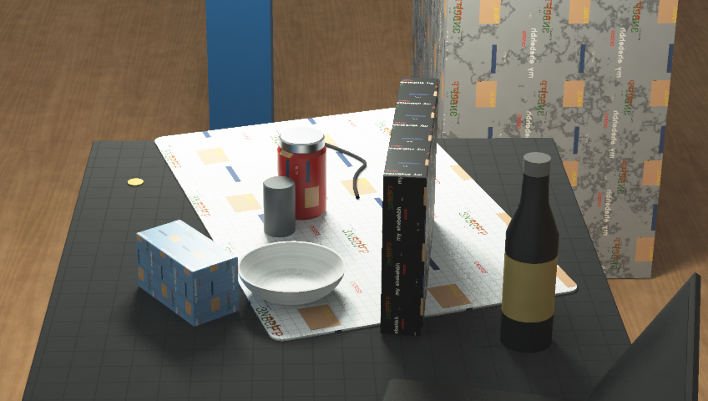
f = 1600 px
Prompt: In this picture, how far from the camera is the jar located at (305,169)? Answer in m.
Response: Around 2.09 m.

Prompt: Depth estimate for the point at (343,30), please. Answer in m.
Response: The depth is 4.77 m.

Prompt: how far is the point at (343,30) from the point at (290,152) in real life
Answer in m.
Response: Straight line: 2.71 m.

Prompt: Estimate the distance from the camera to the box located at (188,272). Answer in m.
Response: The box located at (188,272) sits about 1.86 m away.

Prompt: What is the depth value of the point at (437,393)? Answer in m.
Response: Depth: 1.73 m.

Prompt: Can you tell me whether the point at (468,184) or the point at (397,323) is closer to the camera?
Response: Should be the point at (397,323).

